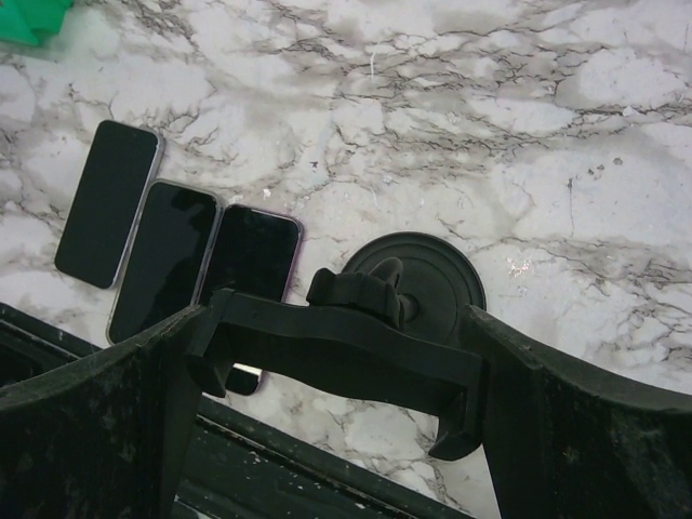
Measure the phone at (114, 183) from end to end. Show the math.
True span ≈ 14.4 cm
Edge pixels: (82, 280), (133, 128)
Apparent span = sqrt((133 - 82)^2 + (280 - 128)^2) = 160 px
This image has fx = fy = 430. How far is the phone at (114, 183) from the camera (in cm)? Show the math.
Depth = focal length * true span / apparent span = 430 * 14.4 / 160 = 38.7 cm
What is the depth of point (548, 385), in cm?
8.1
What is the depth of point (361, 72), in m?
0.346
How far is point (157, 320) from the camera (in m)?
0.355
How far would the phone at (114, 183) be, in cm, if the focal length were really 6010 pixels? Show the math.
Depth = focal length * true span / apparent span = 6010 * 14.4 / 160 = 540.9 cm
